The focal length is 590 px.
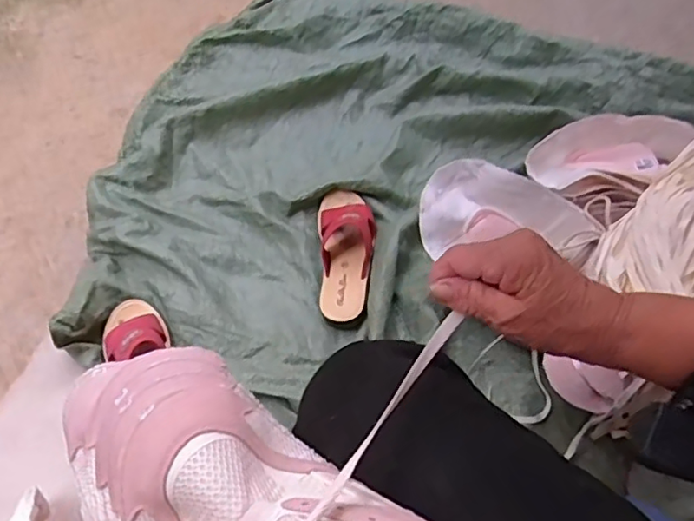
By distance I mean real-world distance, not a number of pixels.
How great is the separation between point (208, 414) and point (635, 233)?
553 mm

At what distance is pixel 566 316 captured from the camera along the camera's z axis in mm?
329

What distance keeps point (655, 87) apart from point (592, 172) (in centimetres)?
36.9

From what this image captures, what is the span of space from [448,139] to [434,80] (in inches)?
4.42

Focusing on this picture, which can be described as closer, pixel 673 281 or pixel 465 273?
pixel 465 273

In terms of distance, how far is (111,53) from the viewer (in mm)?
1131

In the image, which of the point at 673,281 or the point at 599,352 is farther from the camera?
the point at 673,281

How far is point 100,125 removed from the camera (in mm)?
1043

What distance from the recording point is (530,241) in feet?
1.109

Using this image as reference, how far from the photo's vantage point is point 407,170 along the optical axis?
3.238ft

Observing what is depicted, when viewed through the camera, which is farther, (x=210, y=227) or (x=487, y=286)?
(x=210, y=227)

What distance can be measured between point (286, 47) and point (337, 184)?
34.0cm

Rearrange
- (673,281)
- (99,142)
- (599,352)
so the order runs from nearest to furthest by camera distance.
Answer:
(599,352)
(673,281)
(99,142)

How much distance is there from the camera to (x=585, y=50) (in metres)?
1.102

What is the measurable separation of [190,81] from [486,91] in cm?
53.6

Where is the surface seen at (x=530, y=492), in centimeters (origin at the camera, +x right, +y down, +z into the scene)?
(10.4, 13.2, 33.4)

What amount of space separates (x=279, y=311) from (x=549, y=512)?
58.8 cm

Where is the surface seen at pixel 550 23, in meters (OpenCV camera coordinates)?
(0.432, -0.504, 1.248)

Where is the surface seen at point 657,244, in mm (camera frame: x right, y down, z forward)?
(341, -18, 646)

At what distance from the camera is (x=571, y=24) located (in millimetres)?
1218

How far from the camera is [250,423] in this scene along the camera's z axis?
32.7 centimetres

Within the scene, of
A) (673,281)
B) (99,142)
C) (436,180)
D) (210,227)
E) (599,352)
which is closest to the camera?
(599,352)

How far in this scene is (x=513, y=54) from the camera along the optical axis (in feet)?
3.632
